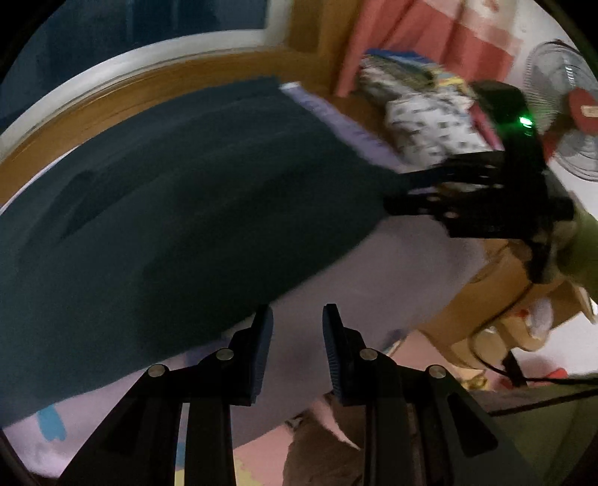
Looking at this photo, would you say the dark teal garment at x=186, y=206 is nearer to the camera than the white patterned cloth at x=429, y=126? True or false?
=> true
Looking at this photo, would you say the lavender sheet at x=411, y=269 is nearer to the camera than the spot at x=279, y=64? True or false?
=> true
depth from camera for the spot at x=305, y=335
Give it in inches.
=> Looks like 5.1 inches.
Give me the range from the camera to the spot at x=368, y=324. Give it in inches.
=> Somewhere near 5.4 inches.
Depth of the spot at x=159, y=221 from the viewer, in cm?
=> The spot at x=159, y=221 sits about 15.1 centimetres away.
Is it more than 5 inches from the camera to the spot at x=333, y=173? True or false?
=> true
